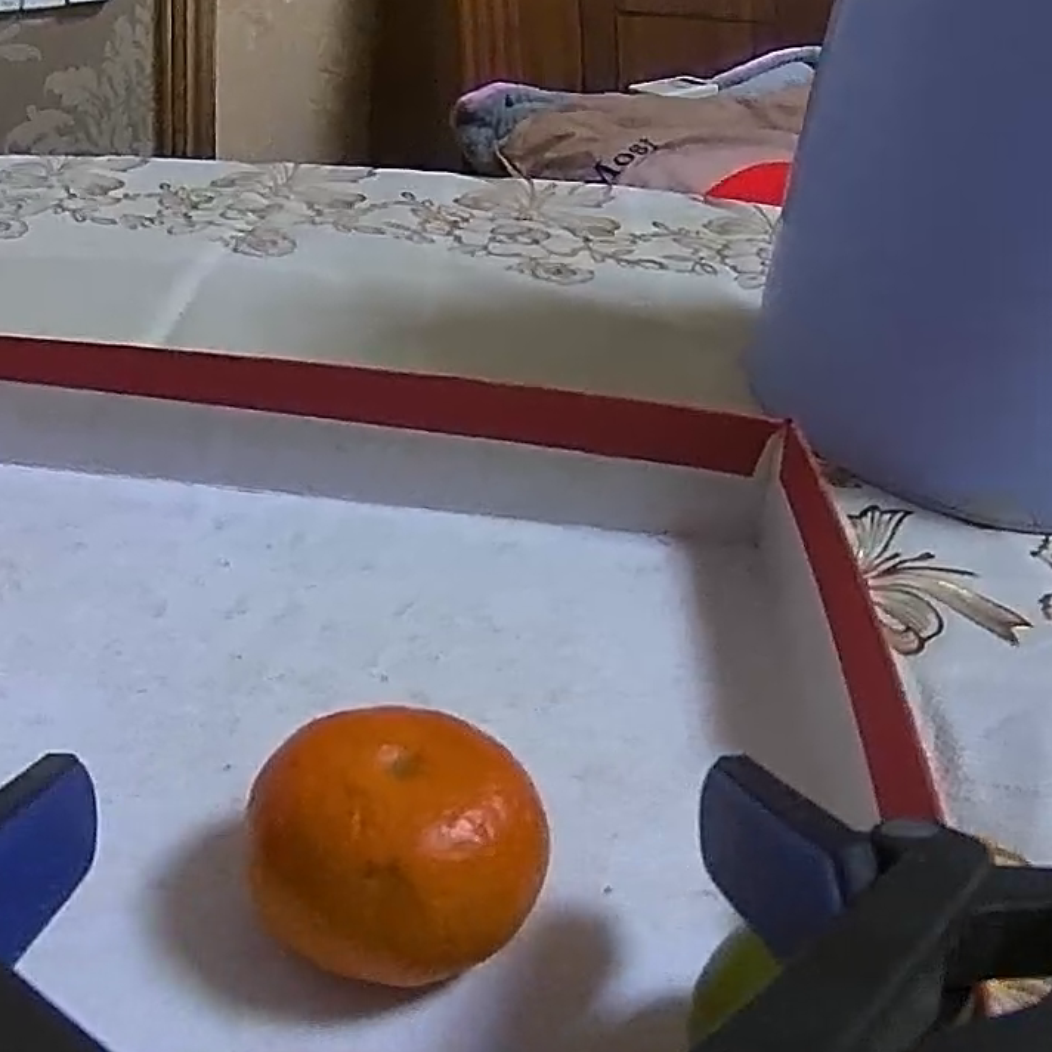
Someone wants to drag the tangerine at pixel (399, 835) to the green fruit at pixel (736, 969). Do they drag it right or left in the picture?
right
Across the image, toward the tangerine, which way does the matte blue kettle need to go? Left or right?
left
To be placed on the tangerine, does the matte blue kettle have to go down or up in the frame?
down
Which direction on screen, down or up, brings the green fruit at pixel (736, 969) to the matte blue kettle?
up
